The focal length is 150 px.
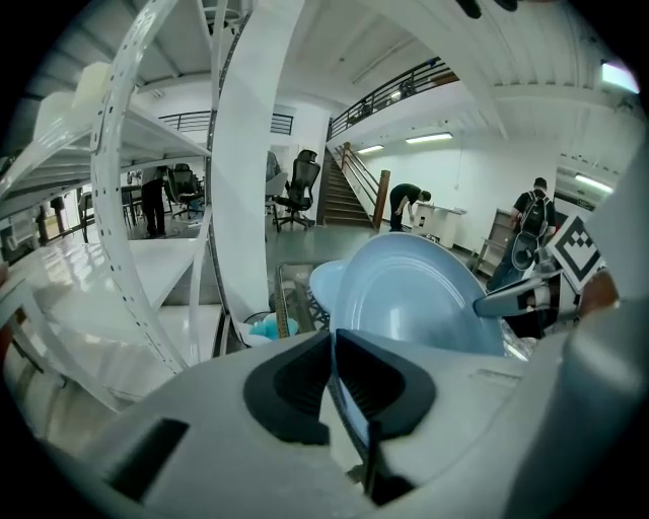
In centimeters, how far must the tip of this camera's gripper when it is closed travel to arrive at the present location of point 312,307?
20.2

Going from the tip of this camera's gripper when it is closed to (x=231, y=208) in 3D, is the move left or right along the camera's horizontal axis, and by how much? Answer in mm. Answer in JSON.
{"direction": "left", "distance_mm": 412}

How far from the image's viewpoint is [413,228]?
319.6 cm

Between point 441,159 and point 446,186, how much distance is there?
672 millimetres

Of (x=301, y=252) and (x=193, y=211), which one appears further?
(x=193, y=211)

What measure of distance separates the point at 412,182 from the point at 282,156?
4805 millimetres

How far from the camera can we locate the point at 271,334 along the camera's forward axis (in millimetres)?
591

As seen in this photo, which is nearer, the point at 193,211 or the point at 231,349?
the point at 231,349

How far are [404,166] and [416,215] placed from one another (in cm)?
177.0

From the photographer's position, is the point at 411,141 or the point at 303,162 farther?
the point at 411,141

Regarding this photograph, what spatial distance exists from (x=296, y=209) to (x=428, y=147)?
3.637 m

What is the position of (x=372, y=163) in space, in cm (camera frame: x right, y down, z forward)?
(139.2, -332.9, 479.6)

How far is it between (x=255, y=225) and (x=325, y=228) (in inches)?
77.82

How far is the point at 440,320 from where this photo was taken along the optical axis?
157 mm

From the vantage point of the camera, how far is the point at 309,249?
5.267ft

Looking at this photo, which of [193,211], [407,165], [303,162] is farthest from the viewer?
[407,165]

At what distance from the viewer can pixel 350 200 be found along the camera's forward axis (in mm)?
3609

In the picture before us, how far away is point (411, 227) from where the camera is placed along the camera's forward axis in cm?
374.9

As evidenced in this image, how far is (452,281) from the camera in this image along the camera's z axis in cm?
16.4

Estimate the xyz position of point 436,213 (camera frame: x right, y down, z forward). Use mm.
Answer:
(2309, -1001, 2968)

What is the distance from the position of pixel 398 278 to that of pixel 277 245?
156.9 centimetres

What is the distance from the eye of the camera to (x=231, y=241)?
0.578 meters

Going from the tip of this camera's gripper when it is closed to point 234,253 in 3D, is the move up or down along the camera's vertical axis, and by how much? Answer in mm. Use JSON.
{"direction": "up", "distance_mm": 72}

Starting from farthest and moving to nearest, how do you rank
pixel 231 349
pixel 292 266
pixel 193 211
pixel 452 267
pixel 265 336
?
pixel 193 211
pixel 231 349
pixel 265 336
pixel 292 266
pixel 452 267

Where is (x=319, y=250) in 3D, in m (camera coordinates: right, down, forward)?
(-0.140, -0.078, 1.630)

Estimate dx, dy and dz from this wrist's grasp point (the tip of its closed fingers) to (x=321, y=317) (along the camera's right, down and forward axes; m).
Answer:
(-0.029, 0.060, 0.169)

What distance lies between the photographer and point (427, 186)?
3216 millimetres
